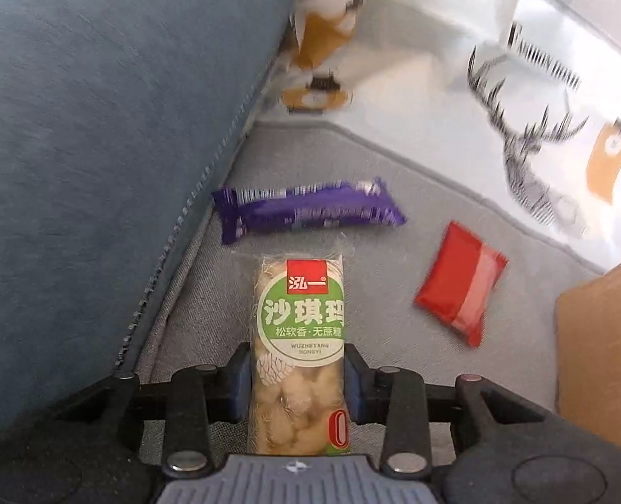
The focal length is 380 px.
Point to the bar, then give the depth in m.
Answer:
(299,339), 0.136 m

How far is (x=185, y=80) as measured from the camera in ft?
0.429

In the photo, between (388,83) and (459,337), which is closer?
(459,337)

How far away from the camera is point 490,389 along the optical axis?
8.3cm

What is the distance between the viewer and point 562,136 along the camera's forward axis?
37.6cm

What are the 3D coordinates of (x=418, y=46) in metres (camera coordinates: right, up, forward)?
(0.115, 0.217, 0.340)

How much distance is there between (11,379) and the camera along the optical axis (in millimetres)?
66

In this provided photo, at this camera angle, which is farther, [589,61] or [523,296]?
[589,61]

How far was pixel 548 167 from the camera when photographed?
36.9 centimetres

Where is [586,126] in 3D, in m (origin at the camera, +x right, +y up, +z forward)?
(0.355, 0.163, 0.363)

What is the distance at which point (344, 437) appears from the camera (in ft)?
0.412

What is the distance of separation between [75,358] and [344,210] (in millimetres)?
172

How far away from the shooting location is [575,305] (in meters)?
0.251

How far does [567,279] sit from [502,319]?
0.356 ft

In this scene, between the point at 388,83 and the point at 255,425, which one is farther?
the point at 388,83

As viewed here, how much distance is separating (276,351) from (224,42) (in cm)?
14.1

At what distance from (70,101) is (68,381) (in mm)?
82

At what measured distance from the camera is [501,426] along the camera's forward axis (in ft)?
0.219
